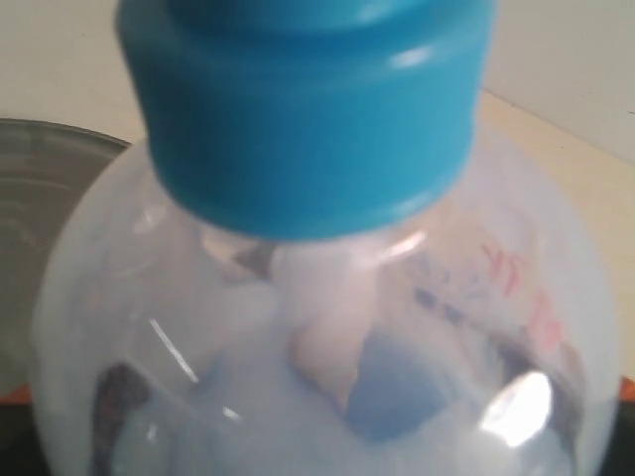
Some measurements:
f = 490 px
In this picture, how far from the camera is the spot at pixel 99,82?
13.1 inches
What depth would a depth sensor at the camera report for the spot at pixel 559,161?
16.5 inches
Camera-to-spot at pixel 550,67 range?
17.0 inches
Tell me the distance between the camera and the spot at pixel 616,336.
12.1 inches
depth from camera for the spot at pixel 575,94
17.2 inches
Has the spot at pixel 104,166 got more than 23 inches of space between it and the camera?
No
